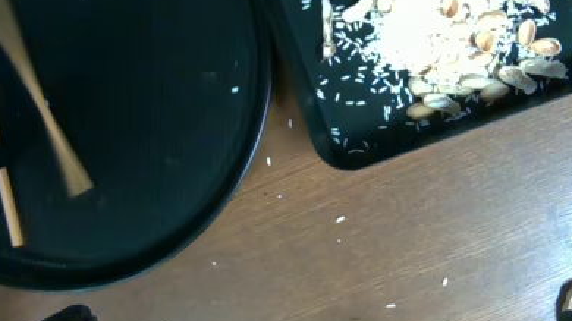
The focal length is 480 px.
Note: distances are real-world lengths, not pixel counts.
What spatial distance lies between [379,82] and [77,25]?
0.25m

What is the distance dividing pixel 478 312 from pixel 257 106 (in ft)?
0.75

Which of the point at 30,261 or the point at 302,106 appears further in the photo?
the point at 30,261

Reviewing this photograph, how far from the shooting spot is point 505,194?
341 millimetres

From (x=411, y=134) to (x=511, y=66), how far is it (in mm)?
86

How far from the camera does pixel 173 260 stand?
39.2 cm

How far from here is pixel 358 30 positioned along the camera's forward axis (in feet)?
1.16

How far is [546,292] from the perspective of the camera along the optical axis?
33.9 cm

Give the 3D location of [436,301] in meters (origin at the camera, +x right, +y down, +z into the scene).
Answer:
(0.115, 0.107, 0.354)

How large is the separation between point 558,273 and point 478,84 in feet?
0.50

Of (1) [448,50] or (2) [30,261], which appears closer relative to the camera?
(1) [448,50]

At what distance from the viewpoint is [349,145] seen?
0.36m

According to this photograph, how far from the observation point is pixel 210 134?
378 mm

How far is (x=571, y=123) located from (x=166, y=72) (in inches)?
12.14

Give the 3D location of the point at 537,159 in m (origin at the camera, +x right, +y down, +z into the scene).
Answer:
(0.185, -0.001, 0.336)

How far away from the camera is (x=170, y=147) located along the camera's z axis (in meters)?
0.39

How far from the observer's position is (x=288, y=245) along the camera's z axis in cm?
37.4

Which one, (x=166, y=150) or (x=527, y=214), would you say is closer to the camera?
(x=527, y=214)

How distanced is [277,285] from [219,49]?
19.0cm

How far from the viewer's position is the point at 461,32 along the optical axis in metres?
0.34

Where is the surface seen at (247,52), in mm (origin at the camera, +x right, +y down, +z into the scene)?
(-29, -83, 368)
